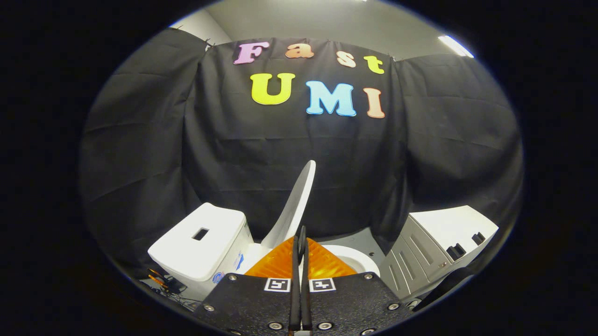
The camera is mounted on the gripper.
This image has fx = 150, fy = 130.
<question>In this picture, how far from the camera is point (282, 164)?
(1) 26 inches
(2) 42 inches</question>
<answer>2</answer>
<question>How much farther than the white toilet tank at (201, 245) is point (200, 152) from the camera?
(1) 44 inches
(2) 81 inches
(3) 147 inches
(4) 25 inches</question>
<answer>4</answer>
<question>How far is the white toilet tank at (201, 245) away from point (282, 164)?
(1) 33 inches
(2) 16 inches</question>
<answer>1</answer>
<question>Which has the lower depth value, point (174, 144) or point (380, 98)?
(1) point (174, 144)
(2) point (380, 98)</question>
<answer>1</answer>
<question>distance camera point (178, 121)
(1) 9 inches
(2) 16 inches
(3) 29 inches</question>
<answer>3</answer>
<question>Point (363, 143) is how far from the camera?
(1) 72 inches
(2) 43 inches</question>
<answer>2</answer>
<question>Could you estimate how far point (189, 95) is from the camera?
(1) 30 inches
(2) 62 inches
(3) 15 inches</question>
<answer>1</answer>
